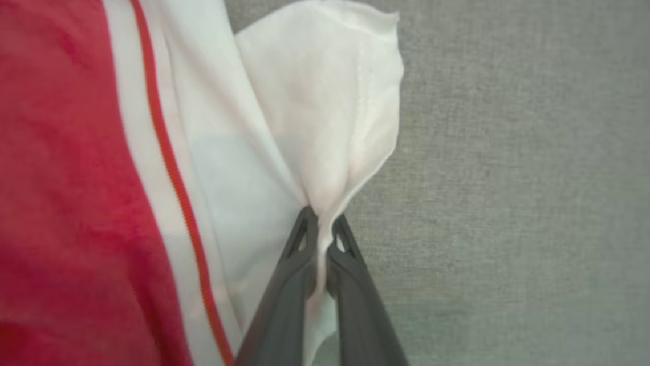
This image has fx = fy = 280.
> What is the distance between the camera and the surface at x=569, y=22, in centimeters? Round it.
12
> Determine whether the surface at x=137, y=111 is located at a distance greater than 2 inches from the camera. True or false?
true
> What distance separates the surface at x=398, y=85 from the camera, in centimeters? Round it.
10
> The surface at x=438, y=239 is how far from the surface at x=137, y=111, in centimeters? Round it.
12
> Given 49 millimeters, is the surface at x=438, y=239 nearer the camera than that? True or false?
false
